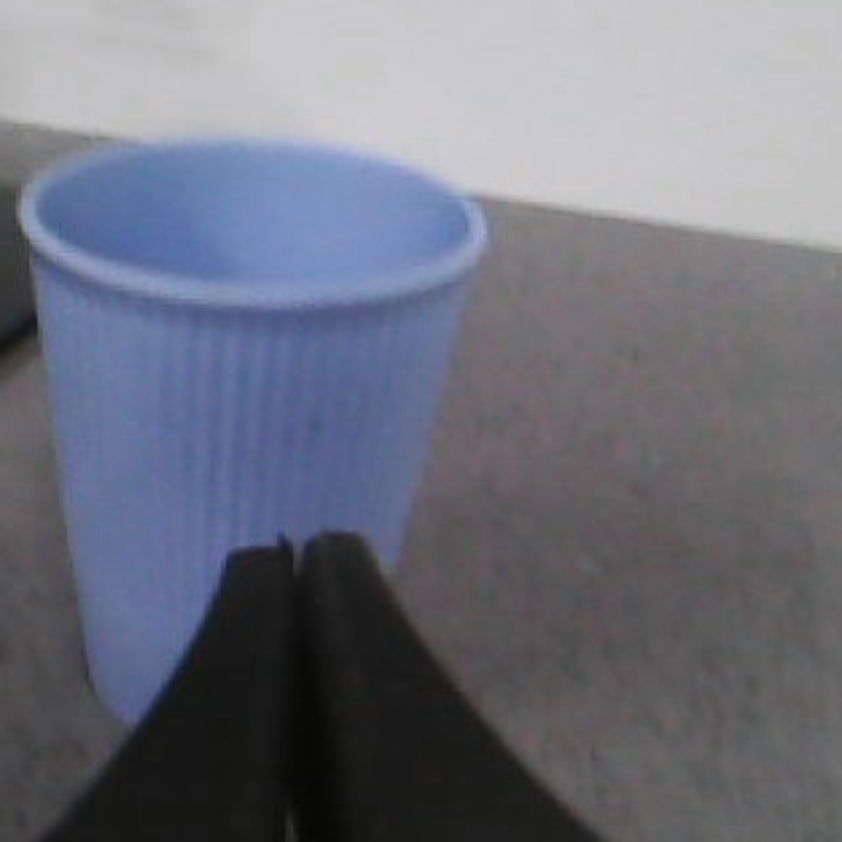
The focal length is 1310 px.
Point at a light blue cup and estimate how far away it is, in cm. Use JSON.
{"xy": [248, 297], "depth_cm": 20.8}
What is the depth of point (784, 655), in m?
0.298
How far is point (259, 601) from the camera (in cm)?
9.9
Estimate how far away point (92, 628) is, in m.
0.265
